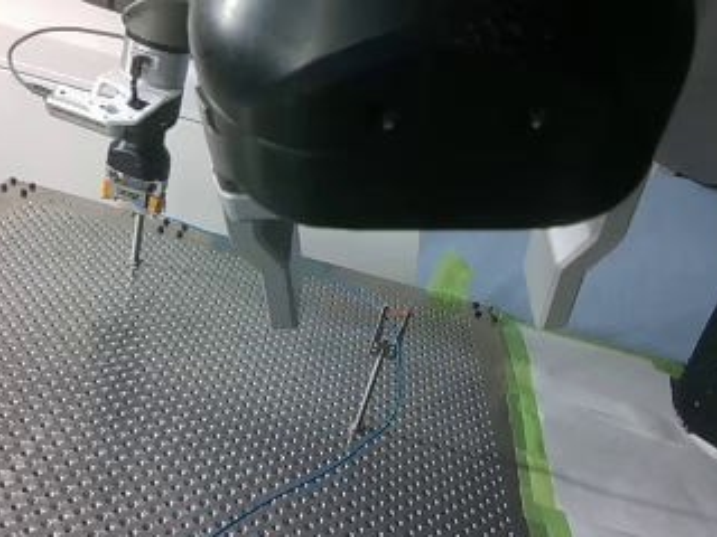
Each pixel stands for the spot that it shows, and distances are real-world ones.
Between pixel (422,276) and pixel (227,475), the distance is 0.731m.
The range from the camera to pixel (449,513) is 0.702m.
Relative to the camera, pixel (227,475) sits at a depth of 0.667m.
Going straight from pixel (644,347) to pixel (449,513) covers 0.699m.
